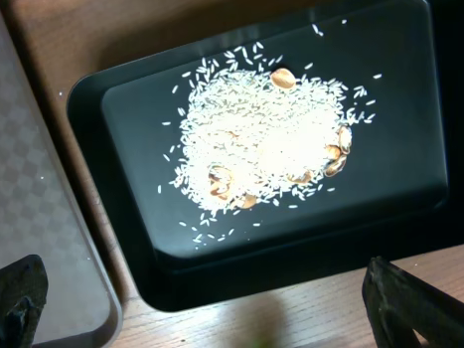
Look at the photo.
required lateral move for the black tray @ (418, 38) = Right
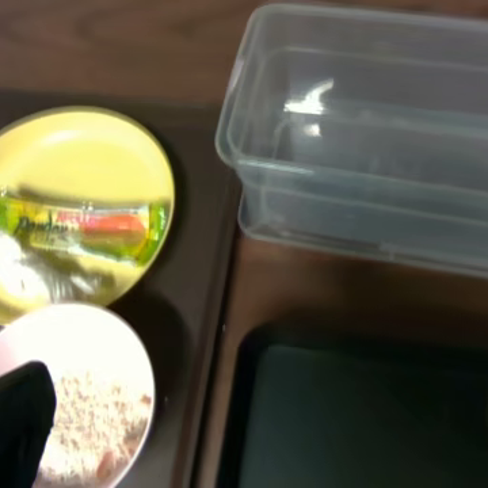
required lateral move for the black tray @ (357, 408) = Right
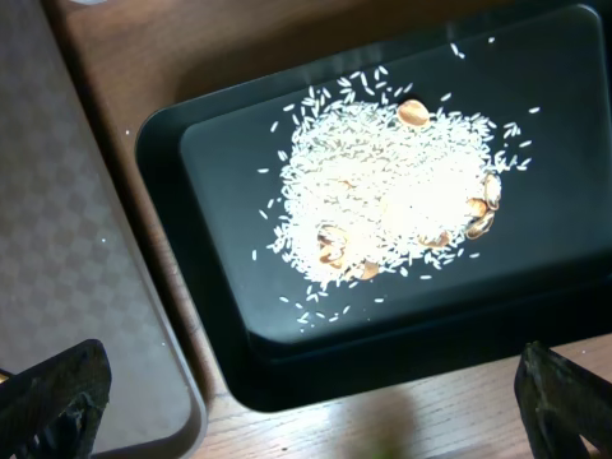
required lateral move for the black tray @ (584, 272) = Right
